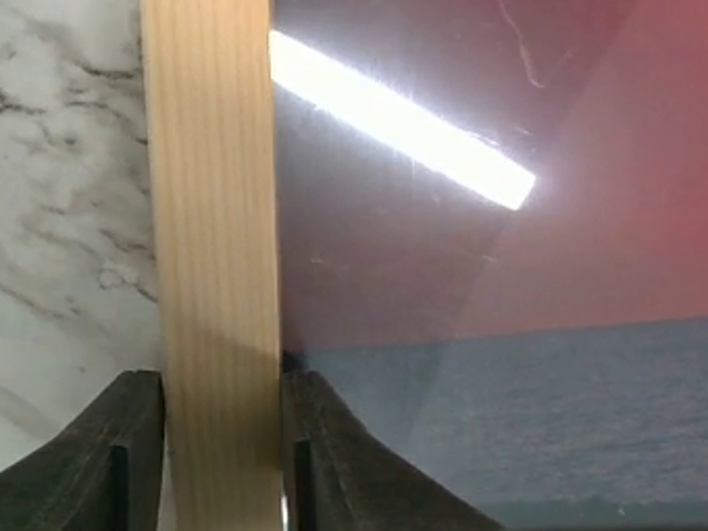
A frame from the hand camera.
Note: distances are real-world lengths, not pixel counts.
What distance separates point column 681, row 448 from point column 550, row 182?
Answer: 68 millimeters.
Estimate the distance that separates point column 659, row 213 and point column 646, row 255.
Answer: 9 millimeters.
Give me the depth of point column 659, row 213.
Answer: 168 millimeters.
